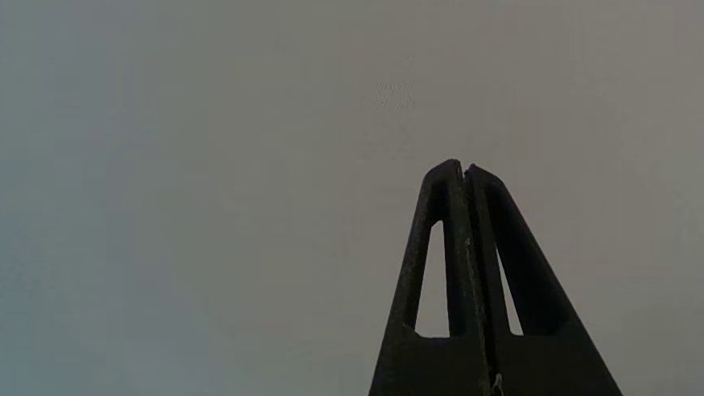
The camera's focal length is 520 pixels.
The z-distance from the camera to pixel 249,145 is 307 mm.
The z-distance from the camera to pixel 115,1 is 249 mm.
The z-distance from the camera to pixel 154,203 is 343 mm.
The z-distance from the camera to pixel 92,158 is 321 mm.
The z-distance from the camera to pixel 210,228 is 361 mm.
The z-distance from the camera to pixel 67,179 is 338 mm.
